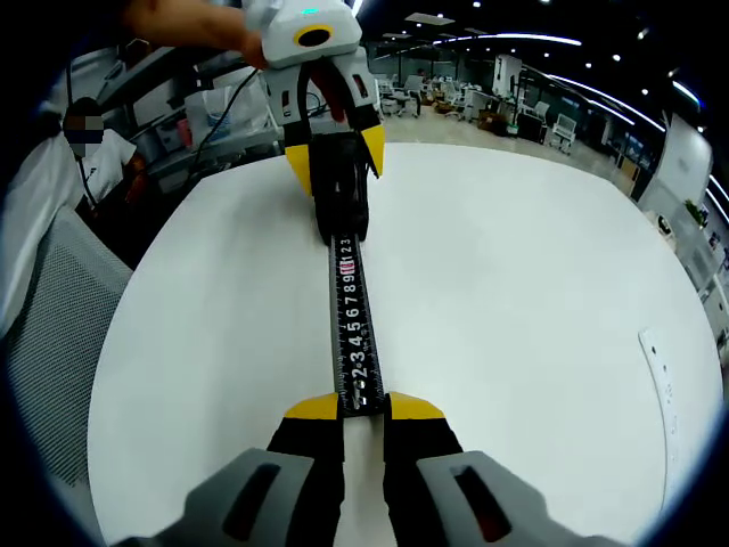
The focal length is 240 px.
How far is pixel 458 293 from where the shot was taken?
0.175 meters

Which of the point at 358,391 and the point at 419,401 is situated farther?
the point at 358,391

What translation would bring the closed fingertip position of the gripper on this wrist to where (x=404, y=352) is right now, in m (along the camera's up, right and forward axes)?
(0.017, 0.018, 0.020)

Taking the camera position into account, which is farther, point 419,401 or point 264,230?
point 264,230

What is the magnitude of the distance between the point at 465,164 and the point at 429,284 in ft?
0.902

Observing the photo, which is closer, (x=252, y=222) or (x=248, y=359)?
(x=248, y=359)

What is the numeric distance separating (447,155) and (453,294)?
0.310 metres

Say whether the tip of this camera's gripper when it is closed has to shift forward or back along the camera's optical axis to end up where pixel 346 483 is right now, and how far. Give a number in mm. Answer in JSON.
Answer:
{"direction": "back", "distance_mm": 32}

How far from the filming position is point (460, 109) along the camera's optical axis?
3711mm

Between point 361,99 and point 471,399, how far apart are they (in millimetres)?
243

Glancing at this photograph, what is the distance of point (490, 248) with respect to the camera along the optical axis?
0.207 meters

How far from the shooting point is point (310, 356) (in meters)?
0.144

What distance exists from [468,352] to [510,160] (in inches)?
17.42

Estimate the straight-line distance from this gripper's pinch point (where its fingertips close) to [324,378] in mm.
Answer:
32

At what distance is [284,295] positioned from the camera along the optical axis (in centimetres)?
17.5

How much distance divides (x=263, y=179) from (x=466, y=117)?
5012 millimetres

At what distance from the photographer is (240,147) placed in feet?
2.394

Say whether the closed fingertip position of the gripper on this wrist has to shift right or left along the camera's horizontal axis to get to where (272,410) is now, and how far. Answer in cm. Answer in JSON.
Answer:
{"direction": "left", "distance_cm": 6.1}

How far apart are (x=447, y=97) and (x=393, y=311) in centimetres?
543.9

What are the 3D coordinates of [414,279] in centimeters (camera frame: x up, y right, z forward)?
(0.1, 3.5, 18.3)

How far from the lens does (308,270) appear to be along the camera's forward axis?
19.2 centimetres

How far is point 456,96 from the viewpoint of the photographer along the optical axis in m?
3.621

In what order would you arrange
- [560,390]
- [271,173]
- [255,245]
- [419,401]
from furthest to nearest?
[271,173]
[255,245]
[560,390]
[419,401]

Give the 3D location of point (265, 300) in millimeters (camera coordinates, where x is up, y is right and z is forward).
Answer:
(-15, -79, 173)

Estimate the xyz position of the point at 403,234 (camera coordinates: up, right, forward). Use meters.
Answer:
(0.043, 0.032, 0.220)

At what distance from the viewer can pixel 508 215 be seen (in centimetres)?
24.5

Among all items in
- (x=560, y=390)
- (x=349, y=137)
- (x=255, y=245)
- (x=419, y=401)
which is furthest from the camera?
(x=255, y=245)
